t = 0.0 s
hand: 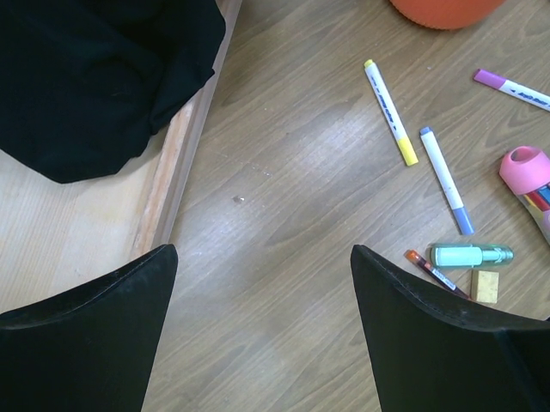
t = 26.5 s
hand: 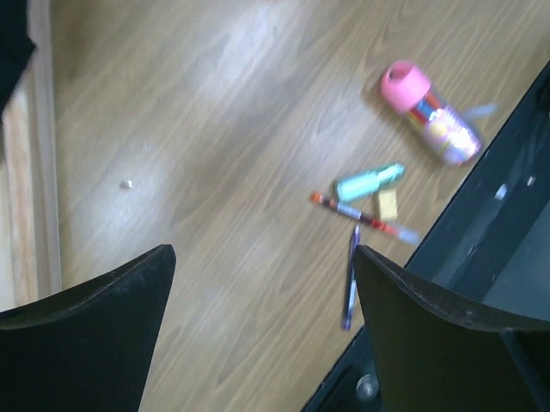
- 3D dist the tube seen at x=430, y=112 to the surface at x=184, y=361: 14.4 inches
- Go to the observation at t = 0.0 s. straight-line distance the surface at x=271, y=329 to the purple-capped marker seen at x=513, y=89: 14.5 inches
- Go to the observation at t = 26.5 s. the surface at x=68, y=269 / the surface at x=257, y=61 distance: 10.7 inches
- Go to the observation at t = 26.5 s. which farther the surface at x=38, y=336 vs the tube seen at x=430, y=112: The tube seen at x=430, y=112
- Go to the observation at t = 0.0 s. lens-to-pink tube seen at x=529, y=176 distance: 12.9 inches
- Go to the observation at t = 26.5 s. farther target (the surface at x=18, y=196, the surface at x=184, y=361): The surface at x=184, y=361
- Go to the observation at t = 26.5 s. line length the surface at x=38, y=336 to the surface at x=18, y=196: 9.5 inches
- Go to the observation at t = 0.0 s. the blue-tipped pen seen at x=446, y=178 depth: 13.9 inches
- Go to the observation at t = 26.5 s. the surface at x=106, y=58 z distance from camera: 11.9 inches
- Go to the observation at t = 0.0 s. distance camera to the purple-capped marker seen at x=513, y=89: 14.3 inches
